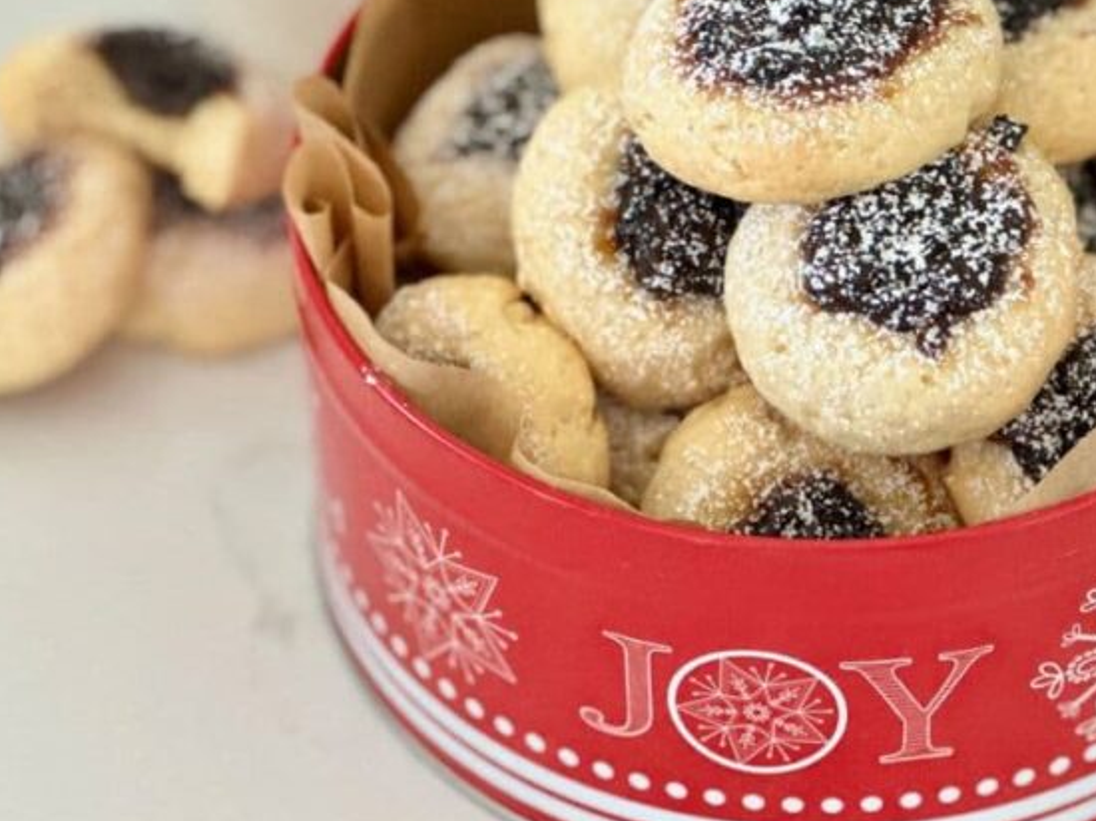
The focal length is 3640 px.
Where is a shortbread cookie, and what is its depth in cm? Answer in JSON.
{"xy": [812, 58], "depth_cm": 50.6}
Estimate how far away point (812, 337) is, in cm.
50.2
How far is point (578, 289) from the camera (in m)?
0.53
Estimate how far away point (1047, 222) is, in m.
0.51
